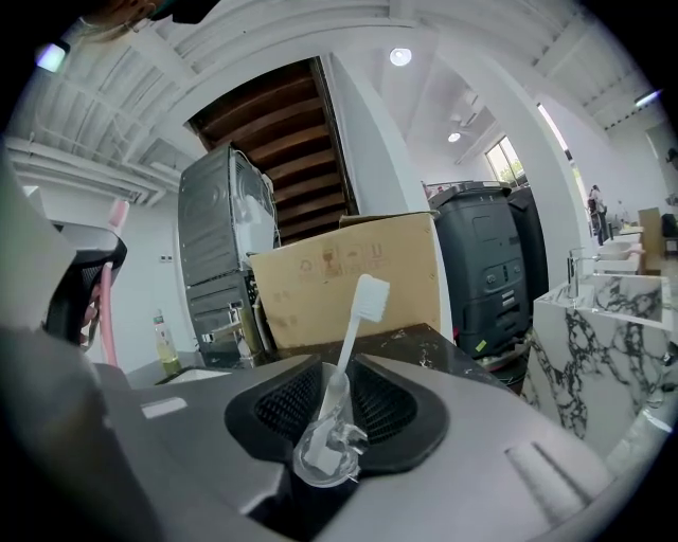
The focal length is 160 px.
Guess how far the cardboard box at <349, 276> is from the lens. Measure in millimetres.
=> 404
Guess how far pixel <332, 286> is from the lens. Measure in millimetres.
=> 412
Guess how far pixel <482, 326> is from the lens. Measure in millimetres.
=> 632
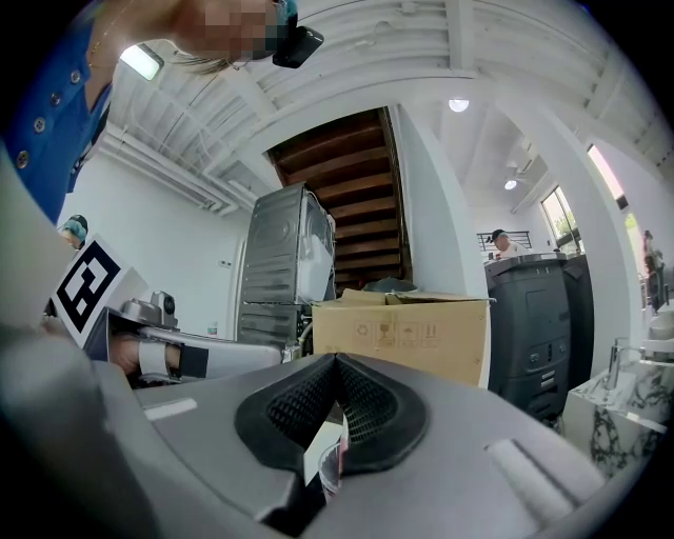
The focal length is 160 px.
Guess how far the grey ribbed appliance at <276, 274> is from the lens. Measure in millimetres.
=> 942
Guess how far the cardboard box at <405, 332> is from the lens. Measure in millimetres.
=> 389
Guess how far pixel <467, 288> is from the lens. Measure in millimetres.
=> 532
